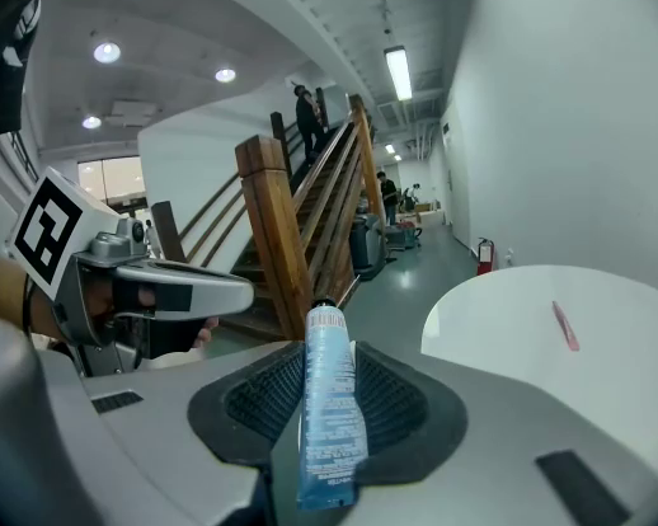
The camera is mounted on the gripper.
(1) The blue tube at pixel x=329, y=409 is it farther from camera than the point at x=469, y=128?
Solution: no
(2) What's the z-distance of the point at x=341, y=350 from the camera, in centimeters?
Solution: approx. 11 centimetres
(3) Depth reading at the point at x=206, y=250, in centimeters?
Solution: approx. 191 centimetres
(4) What's the straight distance from the blue tube at pixel x=329, y=409 over to the point at x=469, y=128, in centimeters?
Solution: approx. 254 centimetres
(5) Is the camera more than 600 centimetres away from the point at x=379, y=215?
Solution: no
(6) is the point at x=291, y=400 behind the point at x=330, y=165 depth-wise
Solution: no
(7) Please tell me the depth of the point at x=292, y=183 as seen from the camera. (Unit: centimeters)
Solution: approx. 298 centimetres
